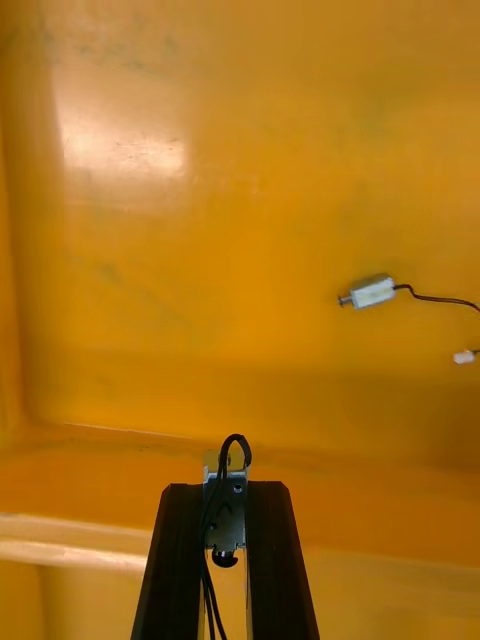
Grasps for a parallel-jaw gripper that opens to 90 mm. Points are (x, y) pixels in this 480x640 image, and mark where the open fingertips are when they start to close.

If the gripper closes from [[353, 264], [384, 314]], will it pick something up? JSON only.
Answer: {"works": true}

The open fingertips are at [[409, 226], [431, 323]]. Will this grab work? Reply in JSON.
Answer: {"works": false, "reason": "misses"}

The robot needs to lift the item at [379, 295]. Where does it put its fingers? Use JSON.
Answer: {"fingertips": [[353, 262], [373, 321]]}

